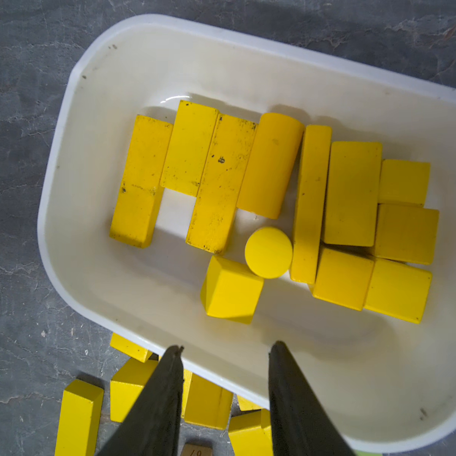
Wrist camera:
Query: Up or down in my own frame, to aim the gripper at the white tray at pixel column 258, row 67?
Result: up
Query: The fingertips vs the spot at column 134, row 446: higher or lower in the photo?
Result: higher
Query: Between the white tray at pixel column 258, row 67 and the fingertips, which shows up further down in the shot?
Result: the fingertips
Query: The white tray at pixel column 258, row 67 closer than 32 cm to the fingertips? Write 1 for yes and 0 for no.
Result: 1
